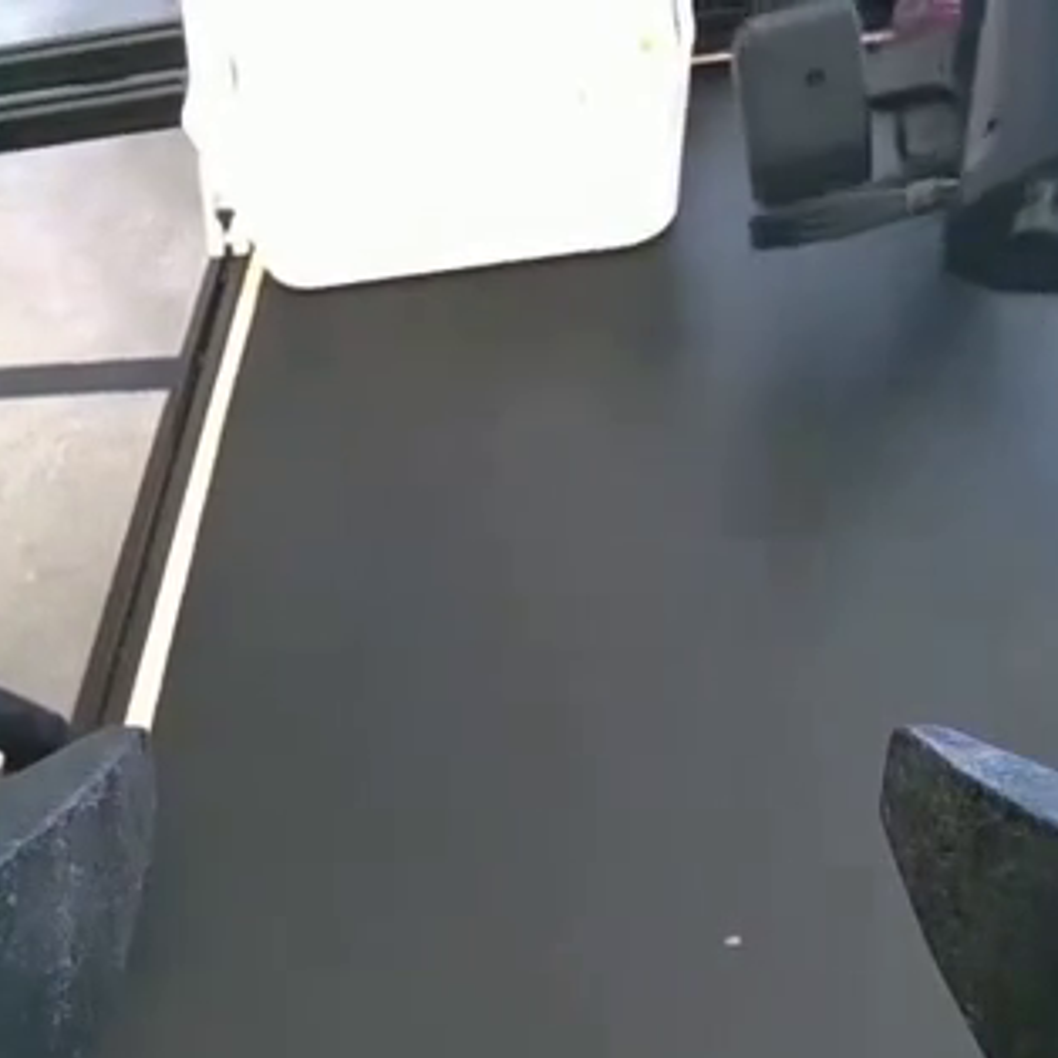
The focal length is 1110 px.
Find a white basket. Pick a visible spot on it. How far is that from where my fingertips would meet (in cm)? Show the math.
Where the fingertips would meet: pixel (554, 796), depth: about 10.9 cm
White basket: pixel (436, 136), depth: about 44.3 cm
Ahead = object depth - fingertip depth = 44.3 - 10.9 = 33.4 cm
Right of the fingertips: about -1.5 cm
Down from the fingertips: about -20.9 cm
Straight-line distance = sqrt(ahead^2 + right^2 + down^2) = sqrt(33.4^2 + (-1.5)^2 + (-20.9)^2) = 39.4 cm
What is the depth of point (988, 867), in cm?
9.1
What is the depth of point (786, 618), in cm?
35.2
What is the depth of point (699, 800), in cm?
32.4
